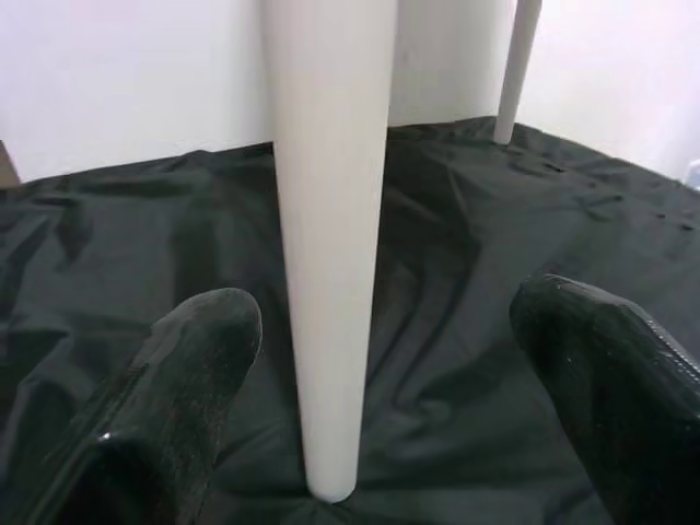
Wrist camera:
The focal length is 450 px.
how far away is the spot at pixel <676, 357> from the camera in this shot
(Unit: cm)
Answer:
6.1
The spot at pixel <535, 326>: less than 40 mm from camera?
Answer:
No.
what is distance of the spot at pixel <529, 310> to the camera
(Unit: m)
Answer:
0.092
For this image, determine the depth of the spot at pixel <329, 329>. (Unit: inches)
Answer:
5.0
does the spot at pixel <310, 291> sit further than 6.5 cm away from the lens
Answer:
Yes.
